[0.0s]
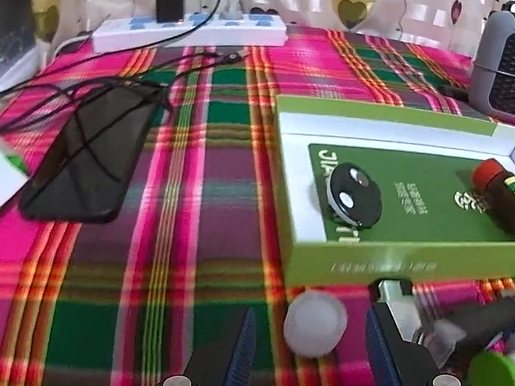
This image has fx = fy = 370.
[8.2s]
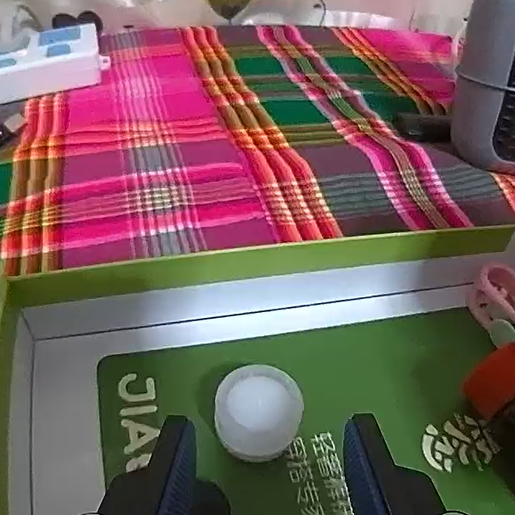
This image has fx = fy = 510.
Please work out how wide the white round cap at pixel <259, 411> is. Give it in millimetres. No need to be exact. 27
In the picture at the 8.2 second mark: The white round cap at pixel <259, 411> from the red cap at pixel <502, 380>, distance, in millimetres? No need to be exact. 81
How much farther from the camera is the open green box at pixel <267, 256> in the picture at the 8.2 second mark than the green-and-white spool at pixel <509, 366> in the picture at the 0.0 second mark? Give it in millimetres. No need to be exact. 40
